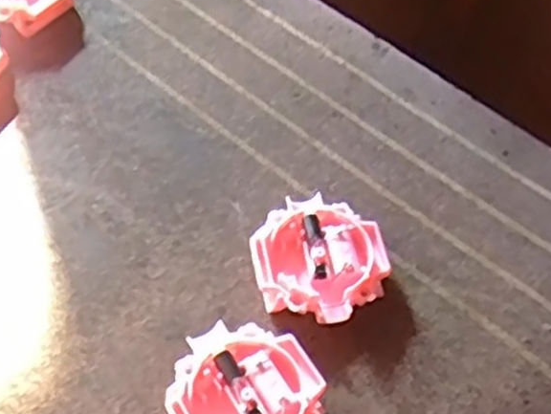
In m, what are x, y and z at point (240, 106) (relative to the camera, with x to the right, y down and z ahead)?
(-0.017, -0.047, 0.353)

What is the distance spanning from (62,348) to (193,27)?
0.185 metres

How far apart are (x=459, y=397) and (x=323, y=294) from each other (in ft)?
0.207

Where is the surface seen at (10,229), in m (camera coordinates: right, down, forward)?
(-0.110, 0.009, 0.305)

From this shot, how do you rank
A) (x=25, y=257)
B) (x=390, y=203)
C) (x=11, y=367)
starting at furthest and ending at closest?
(x=390, y=203) > (x=25, y=257) > (x=11, y=367)

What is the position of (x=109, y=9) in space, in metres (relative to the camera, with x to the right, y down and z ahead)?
(-0.086, -0.102, 0.386)

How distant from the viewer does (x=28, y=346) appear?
0.275 meters

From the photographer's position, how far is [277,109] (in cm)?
35.5

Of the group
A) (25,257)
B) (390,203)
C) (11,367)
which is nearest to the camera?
(11,367)

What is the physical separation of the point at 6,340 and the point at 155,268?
0.063 metres

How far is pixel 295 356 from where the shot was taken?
269 mm

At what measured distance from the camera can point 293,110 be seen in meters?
0.356

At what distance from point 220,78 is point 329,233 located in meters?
0.109

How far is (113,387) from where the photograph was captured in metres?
0.269

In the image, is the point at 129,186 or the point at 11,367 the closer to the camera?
the point at 11,367

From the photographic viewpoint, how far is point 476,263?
0.313m

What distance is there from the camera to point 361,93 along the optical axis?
1.196ft

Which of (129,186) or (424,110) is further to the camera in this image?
(424,110)

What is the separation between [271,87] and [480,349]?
158mm

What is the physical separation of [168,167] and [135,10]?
0.105 meters

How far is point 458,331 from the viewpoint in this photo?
11.48 inches

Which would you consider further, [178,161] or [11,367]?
[178,161]

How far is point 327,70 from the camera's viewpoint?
14.61 inches
